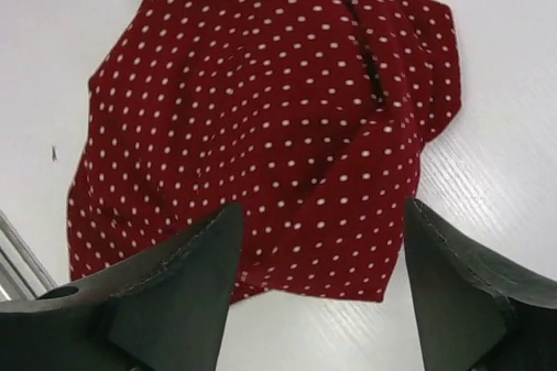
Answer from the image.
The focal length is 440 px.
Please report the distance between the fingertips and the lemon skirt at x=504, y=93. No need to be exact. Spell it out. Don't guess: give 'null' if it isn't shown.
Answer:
null
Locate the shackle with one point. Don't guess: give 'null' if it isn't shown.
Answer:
null
